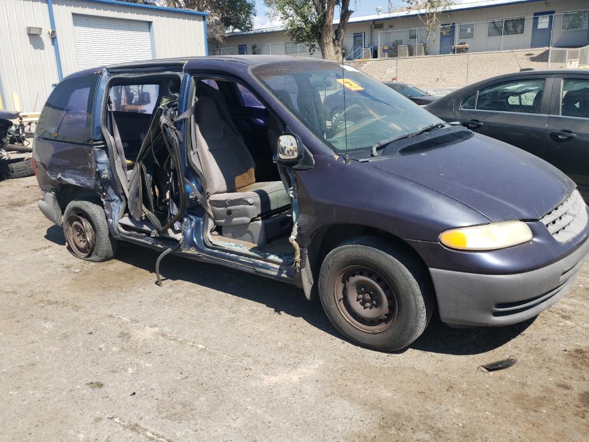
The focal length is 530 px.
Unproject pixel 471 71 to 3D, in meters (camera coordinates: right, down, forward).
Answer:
(8.20, -6.95, 24.54)

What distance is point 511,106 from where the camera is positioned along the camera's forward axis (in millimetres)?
6252

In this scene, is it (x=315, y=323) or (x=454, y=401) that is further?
(x=315, y=323)

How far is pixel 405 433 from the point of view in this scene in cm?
272

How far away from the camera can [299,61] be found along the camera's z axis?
4383 mm

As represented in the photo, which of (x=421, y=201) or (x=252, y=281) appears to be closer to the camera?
(x=421, y=201)

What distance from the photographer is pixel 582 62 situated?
78.4 ft

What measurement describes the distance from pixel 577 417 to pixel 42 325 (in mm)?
3727

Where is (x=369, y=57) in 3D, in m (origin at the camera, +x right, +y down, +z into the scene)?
(4.69, -10.22, 33.32)

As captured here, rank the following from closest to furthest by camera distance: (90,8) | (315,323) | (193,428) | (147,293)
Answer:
(193,428), (315,323), (147,293), (90,8)

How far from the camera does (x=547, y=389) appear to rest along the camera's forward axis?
3.02m

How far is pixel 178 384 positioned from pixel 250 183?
204 centimetres

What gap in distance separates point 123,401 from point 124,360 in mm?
488

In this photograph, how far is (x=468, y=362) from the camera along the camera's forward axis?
3338mm

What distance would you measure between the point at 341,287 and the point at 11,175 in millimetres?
8965

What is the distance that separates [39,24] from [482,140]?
16.3 meters

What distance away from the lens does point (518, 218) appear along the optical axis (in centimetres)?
306

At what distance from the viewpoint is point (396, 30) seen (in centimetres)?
3366

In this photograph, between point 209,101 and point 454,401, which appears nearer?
point 454,401

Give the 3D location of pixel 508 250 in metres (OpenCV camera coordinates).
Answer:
(1.20, 0.16, 2.94)

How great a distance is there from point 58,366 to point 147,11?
18759 mm

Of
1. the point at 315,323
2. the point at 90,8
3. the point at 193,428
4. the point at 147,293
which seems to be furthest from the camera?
the point at 90,8

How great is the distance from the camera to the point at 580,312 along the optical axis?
12.8 ft
